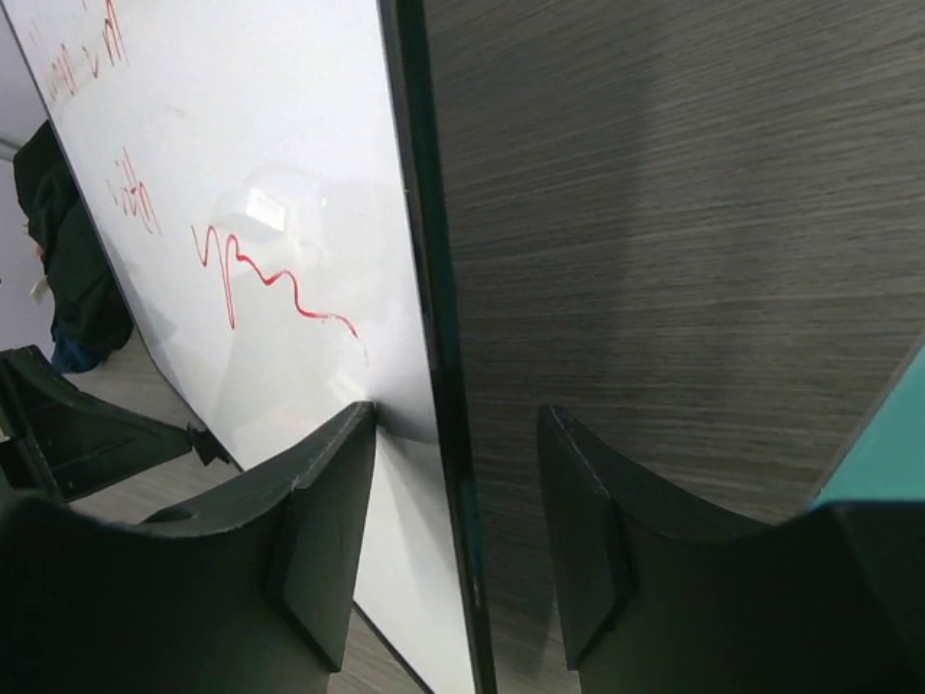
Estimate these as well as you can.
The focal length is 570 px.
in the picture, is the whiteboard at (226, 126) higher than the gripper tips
Yes.
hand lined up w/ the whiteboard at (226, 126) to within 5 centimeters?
No
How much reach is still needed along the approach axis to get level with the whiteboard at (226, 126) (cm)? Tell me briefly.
Around 6.9 centimeters forward.
